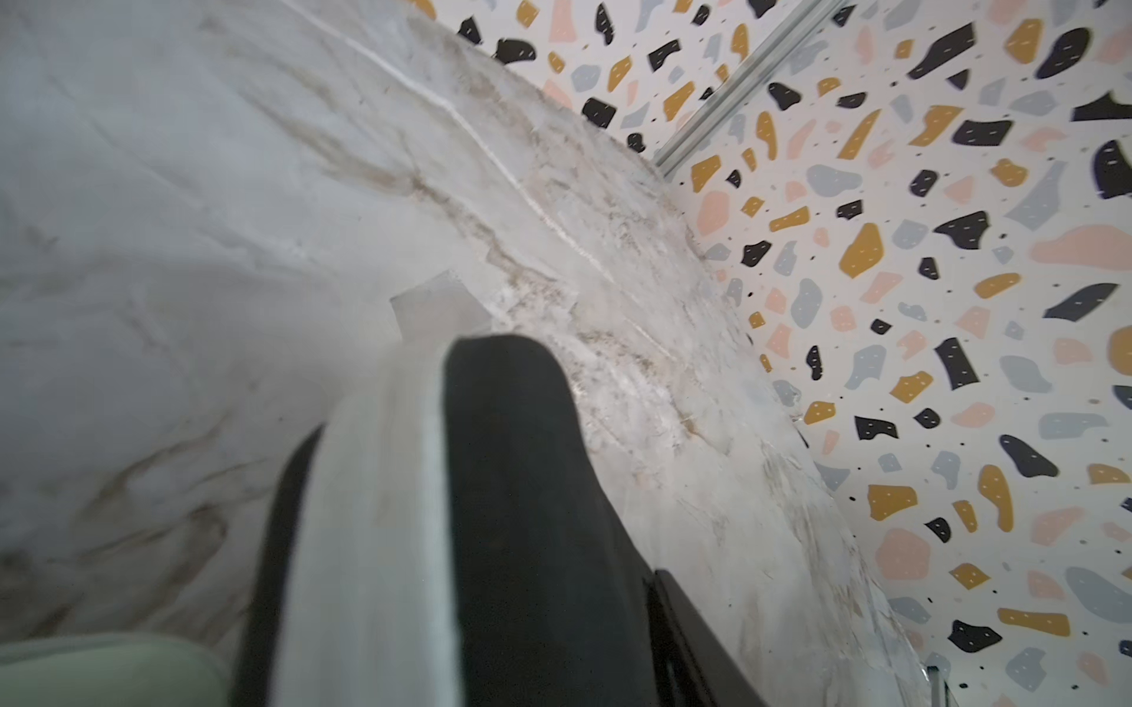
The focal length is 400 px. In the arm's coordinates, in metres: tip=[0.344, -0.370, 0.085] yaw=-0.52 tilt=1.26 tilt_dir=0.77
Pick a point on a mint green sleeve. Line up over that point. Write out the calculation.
Mint green sleeve: at (104, 666)
Going straight down, the gripper lands at: (426, 629)
Offset right in the picture ≈ -0.075 m
Offset up in the picture ≈ -0.015 m
Picture right, in the arm's axes = (cos(yaw), sin(yaw)) = (cos(-0.52), sin(-0.52)) = (0.868, -0.497)
Picture up, in the arm's axes = (-sin(yaw), cos(yaw)) = (0.497, 0.868)
Move = offset right * picture right + offset up * picture up = -0.075 * (0.868, -0.497) + (-0.015) * (0.497, 0.868) = (-0.073, 0.024) m
Target = tip + move = (0.344, -0.370) + (-0.073, 0.024) = (0.271, -0.346) m
Distance to move = sqrt((-0.073)^2 + 0.024^2) = 0.077 m
Lined up before moving (within 0.02 m)? 0.077 >= 0.02, so no
